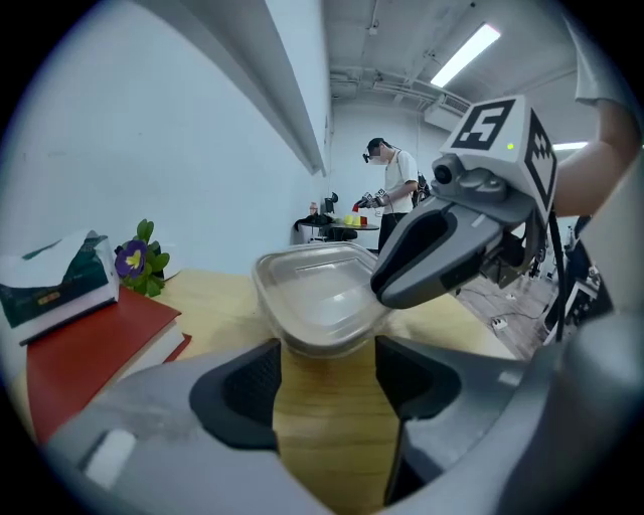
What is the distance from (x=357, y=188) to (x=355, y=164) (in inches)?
18.52

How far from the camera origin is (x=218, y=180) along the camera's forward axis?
397mm

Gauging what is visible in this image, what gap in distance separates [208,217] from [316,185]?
86.13 inches

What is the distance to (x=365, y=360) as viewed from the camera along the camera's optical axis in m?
0.122

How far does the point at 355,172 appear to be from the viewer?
2631mm

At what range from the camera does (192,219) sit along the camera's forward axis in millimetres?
326

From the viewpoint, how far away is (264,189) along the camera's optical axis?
2.368 ft

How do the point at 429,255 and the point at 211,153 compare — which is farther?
the point at 211,153

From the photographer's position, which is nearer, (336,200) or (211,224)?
(211,224)

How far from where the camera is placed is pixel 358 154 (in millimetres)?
2506

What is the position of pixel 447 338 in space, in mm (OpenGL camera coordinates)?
(146, -92, -141)

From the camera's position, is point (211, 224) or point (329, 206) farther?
point (329, 206)

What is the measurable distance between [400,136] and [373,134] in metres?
0.553

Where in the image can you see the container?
(317, 292)

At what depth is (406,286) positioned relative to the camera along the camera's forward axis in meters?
0.097

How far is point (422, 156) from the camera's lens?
2.390 metres

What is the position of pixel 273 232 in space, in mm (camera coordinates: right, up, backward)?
(-319, 180, -911)

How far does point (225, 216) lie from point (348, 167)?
2821 millimetres
